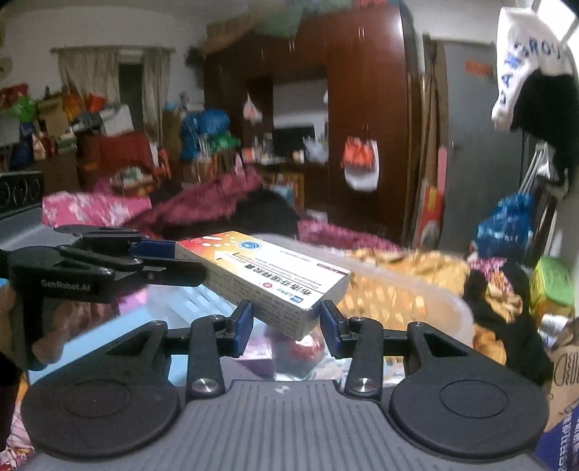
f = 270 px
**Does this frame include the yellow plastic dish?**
no

**Distance, the surface at (x=192, y=26) to the dark wooden wardrobe near (x=362, y=109) (m)? Reply in plain English.**
approx 3.09 m

